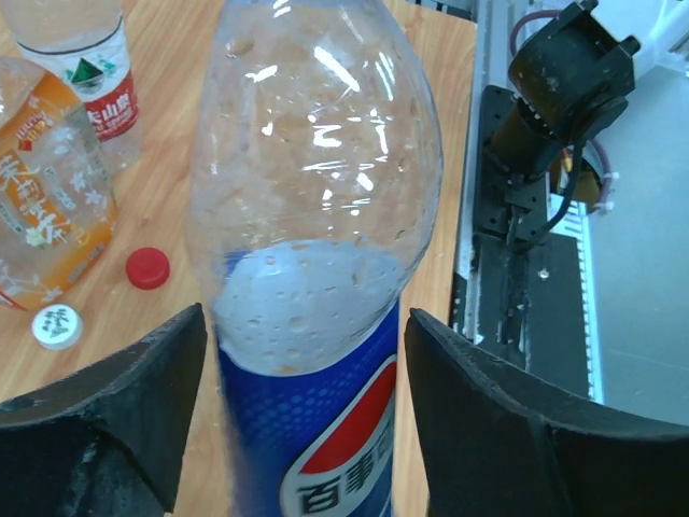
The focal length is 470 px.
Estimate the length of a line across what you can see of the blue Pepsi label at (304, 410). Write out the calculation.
True size: about 4.1 cm
Endpoints: (226, 410), (393, 410)
Size in the image = 393 - 226 = 167 px
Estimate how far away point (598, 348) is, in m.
0.39
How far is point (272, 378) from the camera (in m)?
0.10
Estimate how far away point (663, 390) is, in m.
0.38
